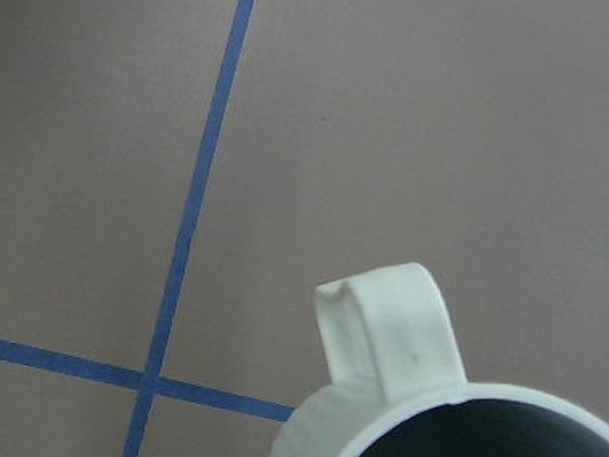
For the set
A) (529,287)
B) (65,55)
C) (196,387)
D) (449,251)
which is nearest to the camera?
(65,55)

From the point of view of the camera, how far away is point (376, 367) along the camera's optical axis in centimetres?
19.4

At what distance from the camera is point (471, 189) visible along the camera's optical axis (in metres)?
0.552

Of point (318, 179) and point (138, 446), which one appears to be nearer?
point (138, 446)

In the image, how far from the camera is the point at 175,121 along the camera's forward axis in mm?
431

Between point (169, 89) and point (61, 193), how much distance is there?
0.089 m

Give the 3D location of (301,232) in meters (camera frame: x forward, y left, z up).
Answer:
(0.474, 0.002, -0.002)

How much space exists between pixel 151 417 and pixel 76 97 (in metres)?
0.183

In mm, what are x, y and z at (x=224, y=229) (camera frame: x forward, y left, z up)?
(446, 48, 0)

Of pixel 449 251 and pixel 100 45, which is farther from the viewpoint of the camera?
pixel 449 251

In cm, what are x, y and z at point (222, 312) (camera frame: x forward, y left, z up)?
(44.4, 4.9, -5.0)

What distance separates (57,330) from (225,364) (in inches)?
4.05

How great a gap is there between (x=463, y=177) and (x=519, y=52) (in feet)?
0.383

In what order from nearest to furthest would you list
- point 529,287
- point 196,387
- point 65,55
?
point 65,55 → point 196,387 → point 529,287

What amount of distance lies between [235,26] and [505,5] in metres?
0.235

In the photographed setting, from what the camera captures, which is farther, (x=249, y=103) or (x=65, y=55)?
(x=249, y=103)

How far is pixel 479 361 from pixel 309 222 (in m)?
0.170

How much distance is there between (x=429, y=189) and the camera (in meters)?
0.531

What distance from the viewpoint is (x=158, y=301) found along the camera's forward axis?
1.386ft

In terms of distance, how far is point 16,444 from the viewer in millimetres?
379

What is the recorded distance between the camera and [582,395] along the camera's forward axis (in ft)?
1.979

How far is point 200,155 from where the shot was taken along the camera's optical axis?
43.9cm

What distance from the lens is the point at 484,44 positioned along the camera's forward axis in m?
0.565
